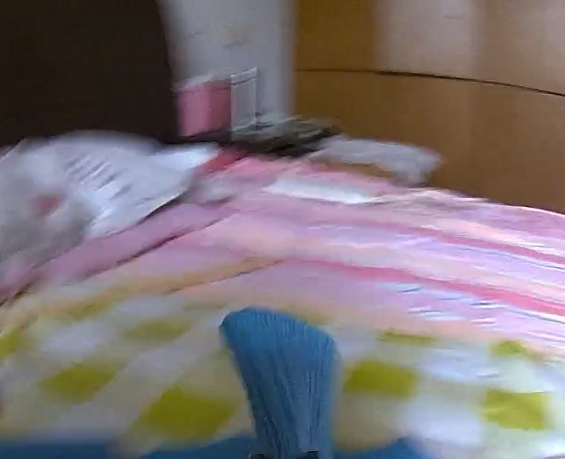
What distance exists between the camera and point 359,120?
2245 millimetres

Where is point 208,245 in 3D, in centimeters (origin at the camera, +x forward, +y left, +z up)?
(77.4, 10.9, -2.2)

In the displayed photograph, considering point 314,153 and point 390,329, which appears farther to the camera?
point 314,153

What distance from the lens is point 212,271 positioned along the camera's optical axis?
67.6cm

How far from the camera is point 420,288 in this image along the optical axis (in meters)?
0.61

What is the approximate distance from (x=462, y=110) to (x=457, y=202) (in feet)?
3.67

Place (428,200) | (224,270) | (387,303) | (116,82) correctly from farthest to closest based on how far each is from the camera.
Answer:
(116,82)
(428,200)
(224,270)
(387,303)

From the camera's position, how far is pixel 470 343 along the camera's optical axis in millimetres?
468

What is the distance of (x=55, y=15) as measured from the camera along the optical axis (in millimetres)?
1048

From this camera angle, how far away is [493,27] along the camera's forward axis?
1.90m

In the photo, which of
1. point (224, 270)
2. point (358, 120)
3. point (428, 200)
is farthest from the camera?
point (358, 120)

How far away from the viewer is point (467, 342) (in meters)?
0.47

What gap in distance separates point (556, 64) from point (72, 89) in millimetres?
1740

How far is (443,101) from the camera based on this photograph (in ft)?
6.77

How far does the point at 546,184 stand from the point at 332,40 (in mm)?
1085

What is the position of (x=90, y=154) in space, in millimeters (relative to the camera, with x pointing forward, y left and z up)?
(811, 308, 132)

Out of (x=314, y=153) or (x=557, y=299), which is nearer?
(x=557, y=299)

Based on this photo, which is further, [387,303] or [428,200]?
[428,200]

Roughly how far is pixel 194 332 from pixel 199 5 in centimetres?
153.7

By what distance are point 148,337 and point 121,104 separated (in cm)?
94.8

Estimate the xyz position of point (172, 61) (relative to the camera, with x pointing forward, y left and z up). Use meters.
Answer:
(1.438, 0.311, 0.494)

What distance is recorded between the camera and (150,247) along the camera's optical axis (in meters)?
0.76

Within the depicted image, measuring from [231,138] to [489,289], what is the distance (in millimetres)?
1033
